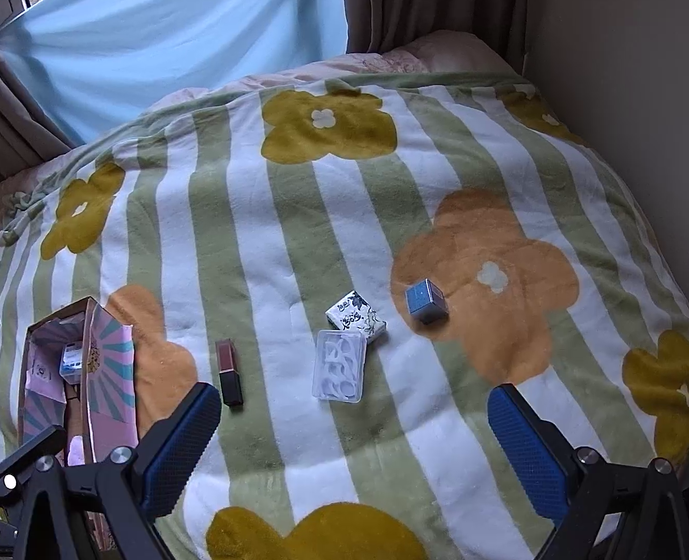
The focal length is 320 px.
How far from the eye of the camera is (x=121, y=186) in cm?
51.7

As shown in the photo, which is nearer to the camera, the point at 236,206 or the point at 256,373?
the point at 256,373

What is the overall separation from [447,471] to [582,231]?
0.41m

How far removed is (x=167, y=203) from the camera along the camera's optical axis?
458mm

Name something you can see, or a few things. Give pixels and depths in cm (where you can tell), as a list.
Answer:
- lipstick (229, 373): 34.6 cm
- silver-blue cube (425, 301): 35.5 cm
- cardboard box (111, 363): 31.7 cm
- flowered striped blanket (249, 233): 44.1 cm
- beige wall (662, 124)
- clear plastic case (340, 365)

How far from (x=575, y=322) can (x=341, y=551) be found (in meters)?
0.39

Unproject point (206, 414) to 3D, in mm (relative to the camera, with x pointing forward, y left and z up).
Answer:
(94, 48, -45)

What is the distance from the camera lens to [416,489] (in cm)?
25.6

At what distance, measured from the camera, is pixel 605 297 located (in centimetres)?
34.0

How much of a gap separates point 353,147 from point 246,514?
53.1 cm

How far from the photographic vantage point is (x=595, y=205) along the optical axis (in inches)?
15.97

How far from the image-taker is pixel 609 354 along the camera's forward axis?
301 mm

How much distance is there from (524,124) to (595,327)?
18.21 inches

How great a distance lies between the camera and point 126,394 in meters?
0.32

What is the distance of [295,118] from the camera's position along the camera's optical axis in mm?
524

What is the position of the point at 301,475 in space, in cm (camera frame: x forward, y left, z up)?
(29.0, 4.8, -20.9)

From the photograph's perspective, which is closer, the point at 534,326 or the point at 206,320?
the point at 534,326

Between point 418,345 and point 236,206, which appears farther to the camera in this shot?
point 236,206
